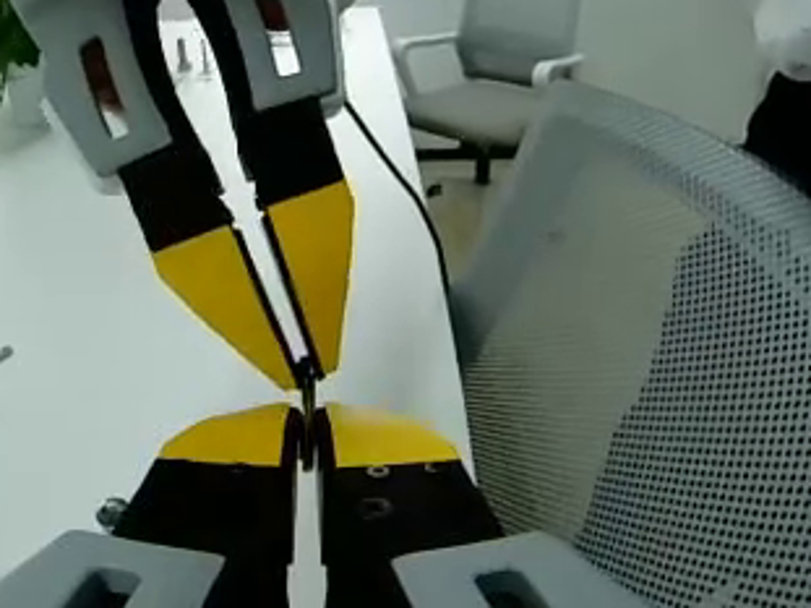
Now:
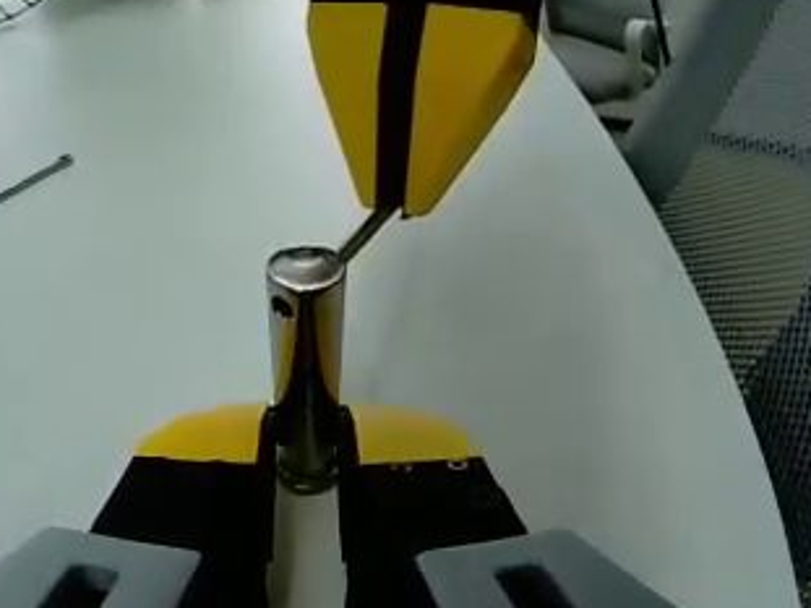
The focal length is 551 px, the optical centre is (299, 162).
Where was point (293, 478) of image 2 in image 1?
hidden
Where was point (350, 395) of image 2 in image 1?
hidden
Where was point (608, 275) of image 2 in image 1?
hidden
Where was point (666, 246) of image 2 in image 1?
[456, 397]
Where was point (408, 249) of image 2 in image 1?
hidden
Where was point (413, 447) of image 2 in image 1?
on the gripper
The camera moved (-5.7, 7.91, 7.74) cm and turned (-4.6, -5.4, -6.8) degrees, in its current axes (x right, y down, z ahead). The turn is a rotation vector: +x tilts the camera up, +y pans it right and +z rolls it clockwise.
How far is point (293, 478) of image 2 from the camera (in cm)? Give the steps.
Same point in image 1: hidden, so can't triangulate
Depth by eye: about 11.0 cm
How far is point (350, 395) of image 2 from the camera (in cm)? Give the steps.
Same point in image 1: hidden, so can't triangulate
Depth by eye: about 13.9 cm
